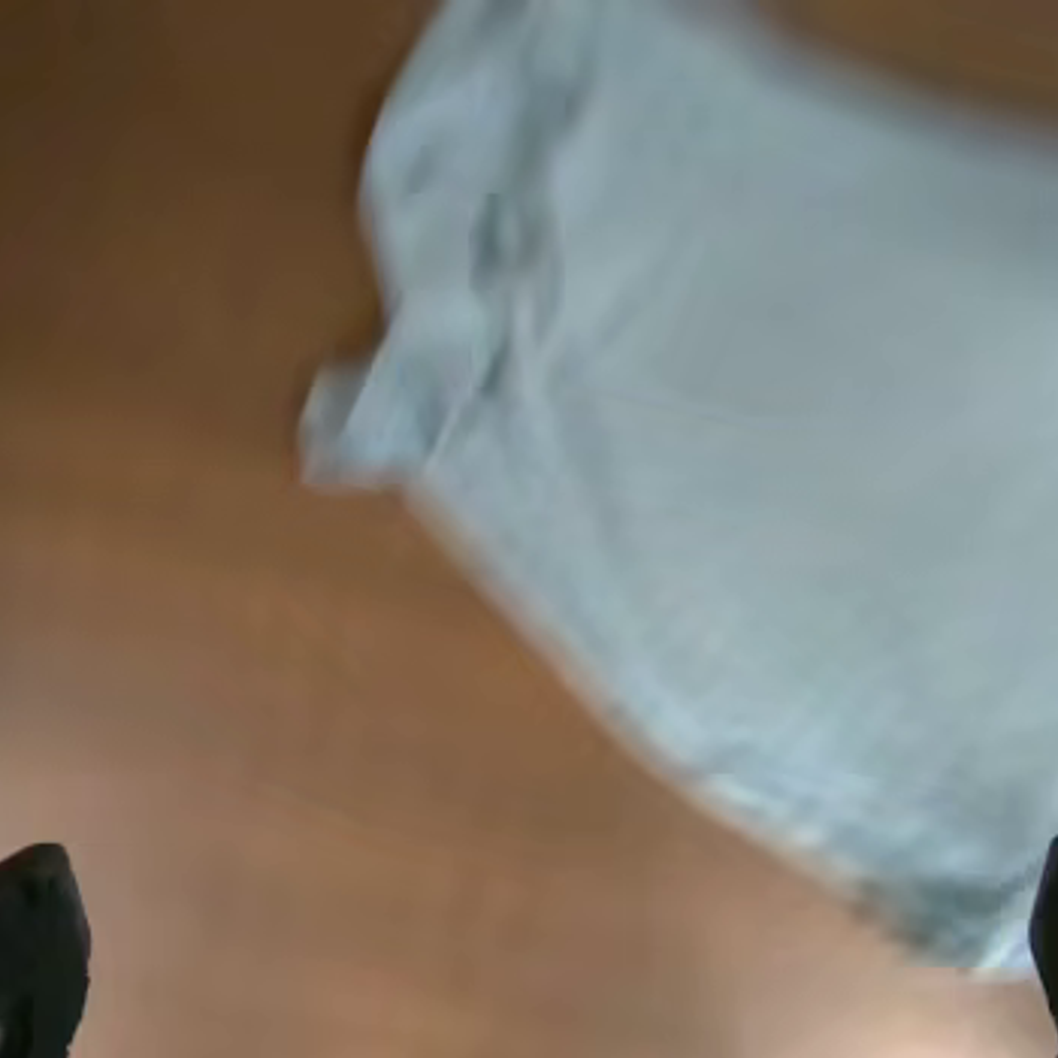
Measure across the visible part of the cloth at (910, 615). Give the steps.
True size ~ 40.6 cm
Edge pixels: (868, 902), (984, 113)
Apparent size = sqrt((984 - 868)**2 + (902 - 113)**2) = 797 px
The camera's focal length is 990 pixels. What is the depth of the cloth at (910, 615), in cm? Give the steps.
Depth = focal length * true size / apparent size = 990 * 40.6 / 797 = 50.4 cm
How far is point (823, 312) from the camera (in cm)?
49.3
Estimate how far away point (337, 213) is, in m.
0.474
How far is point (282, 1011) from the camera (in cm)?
43.9
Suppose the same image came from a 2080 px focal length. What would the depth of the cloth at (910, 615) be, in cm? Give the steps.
Depth = focal length * true size / apparent size = 2080 * 40.6 / 797 = 106.0 cm
